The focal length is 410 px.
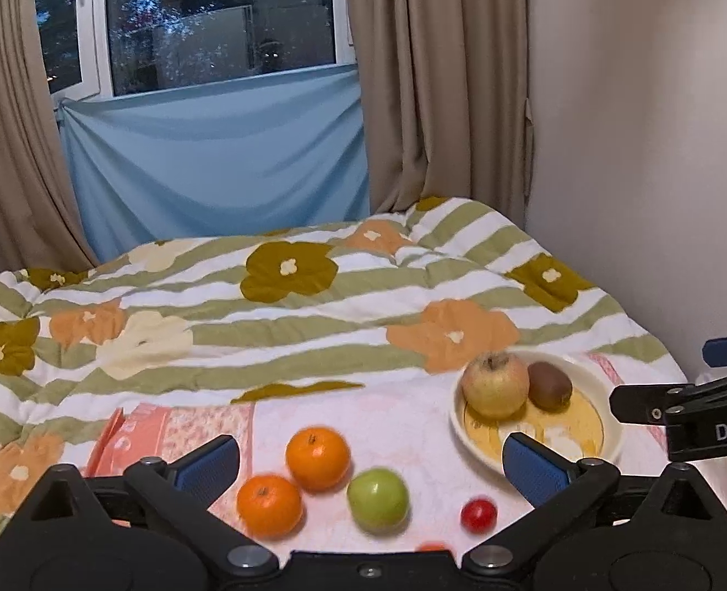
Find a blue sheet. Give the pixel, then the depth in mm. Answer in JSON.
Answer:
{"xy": [212, 166], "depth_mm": 1408}

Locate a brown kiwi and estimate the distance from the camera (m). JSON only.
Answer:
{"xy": [549, 386], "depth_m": 0.405}

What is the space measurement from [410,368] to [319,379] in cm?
17.1

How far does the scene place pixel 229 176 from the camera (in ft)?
4.73

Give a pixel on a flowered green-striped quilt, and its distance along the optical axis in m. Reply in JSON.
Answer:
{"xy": [289, 315], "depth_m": 0.918}

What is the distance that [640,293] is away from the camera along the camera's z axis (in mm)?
1006

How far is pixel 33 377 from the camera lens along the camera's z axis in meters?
0.74

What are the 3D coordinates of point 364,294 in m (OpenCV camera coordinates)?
(0.003, -0.003, 0.946)

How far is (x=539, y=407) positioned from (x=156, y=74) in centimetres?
155.3

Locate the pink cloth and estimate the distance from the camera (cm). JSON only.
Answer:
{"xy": [168, 436], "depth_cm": 40.7}

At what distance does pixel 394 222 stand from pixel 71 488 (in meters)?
1.35

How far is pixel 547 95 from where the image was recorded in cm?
123.4

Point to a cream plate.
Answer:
[612, 430]

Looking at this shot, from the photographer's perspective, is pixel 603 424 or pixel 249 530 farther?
pixel 603 424

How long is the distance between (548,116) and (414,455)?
1.34 meters

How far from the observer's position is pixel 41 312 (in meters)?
0.89

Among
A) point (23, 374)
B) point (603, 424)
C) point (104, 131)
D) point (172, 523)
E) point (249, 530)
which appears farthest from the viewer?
point (104, 131)

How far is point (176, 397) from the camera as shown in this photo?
0.74m

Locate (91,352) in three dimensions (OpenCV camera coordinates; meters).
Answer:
(-0.657, 0.118, 0.830)

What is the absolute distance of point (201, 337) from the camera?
33.41 inches

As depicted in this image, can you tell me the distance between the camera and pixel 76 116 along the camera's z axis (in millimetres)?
1151

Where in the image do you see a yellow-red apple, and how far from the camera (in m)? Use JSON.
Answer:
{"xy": [494, 383], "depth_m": 0.382}

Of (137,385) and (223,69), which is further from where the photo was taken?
(223,69)
